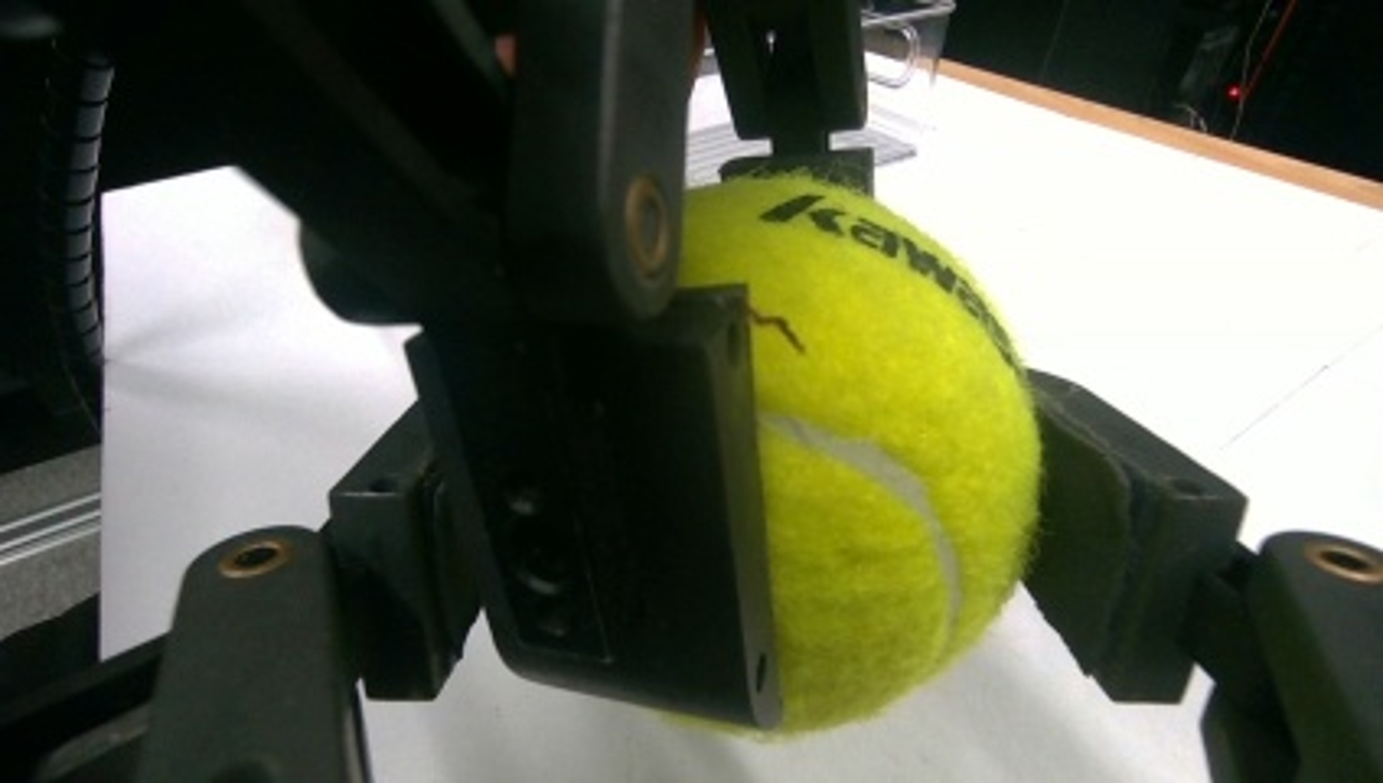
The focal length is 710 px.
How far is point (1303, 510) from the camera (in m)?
0.186
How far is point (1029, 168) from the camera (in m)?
0.362
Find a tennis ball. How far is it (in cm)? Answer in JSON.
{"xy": [901, 455], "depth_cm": 5.4}
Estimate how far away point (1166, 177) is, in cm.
35.2
